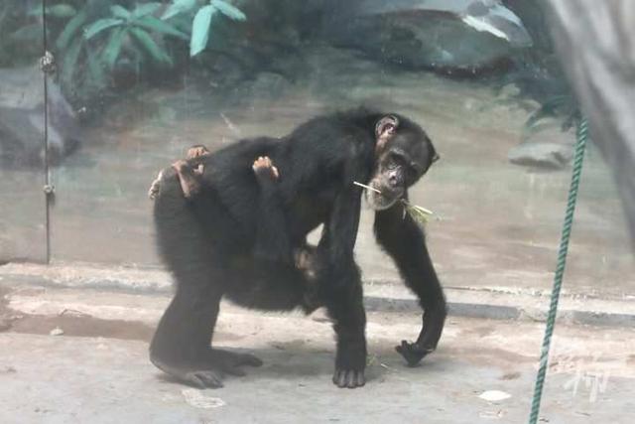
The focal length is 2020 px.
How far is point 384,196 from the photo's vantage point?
7645 mm

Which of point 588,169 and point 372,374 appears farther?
point 588,169

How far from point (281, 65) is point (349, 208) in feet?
10.5

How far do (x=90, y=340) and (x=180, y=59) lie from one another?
82.6 inches

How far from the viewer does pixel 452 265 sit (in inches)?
420

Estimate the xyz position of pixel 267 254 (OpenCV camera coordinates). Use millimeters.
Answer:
(-191, 163, 7699)

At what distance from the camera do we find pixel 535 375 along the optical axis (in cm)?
844

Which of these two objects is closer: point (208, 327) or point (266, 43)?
point (208, 327)

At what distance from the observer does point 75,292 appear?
10.8 m

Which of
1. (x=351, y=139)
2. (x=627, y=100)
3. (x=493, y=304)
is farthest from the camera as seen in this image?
(x=493, y=304)

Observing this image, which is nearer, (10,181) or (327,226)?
(327,226)

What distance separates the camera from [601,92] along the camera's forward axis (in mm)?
1650

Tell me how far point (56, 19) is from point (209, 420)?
4123 millimetres

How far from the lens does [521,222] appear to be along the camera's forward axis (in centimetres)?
1051

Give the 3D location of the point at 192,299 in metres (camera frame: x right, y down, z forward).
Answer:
(-0.48, 0.34, 7.77)

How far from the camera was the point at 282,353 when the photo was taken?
9.02 metres

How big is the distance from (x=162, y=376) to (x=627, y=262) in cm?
313

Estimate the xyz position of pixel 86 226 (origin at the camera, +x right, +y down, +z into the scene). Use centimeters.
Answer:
(-128, 8, 1119)

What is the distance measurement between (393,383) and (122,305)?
2.59 m

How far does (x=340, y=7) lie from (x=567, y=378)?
2.74 m

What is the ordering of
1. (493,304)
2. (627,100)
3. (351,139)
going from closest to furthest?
(627,100) < (351,139) < (493,304)

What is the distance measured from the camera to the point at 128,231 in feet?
36.5

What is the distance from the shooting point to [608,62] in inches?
65.4
